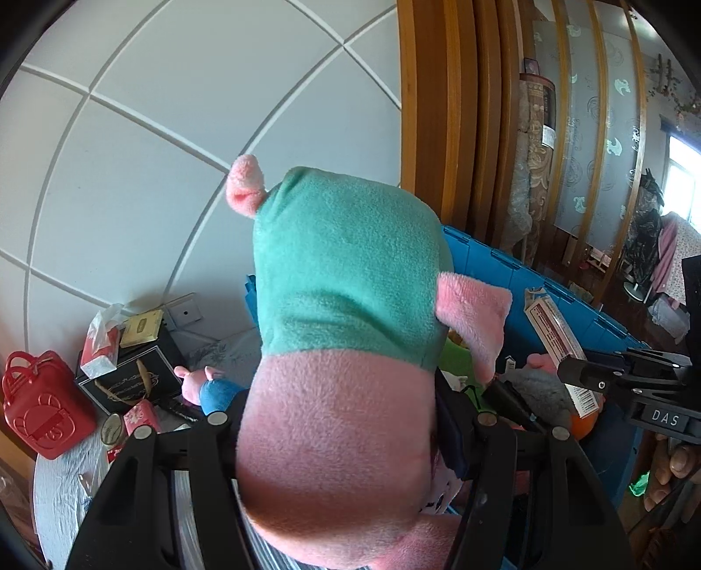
What's the range from the camera to point (243, 287)? Tell me briefly. It's 67.1cm away.
Ranking point (410, 304) and point (321, 124) by distance from the camera, which comes out farther? Tell me briefly. It would be point (321, 124).
What's farther from the viewpoint: point (137, 280) or point (455, 413)? Tell me briefly. Point (137, 280) is the more distant one.
Camera-to-point (467, 452) range? Tell me briefly. 6.5cm.
Range to point (511, 204)? Tell me briefly. Maybe 88.8cm.
Calculate the distance from point (137, 280) to point (511, 204). Tell me briefly. Around 126.1cm.
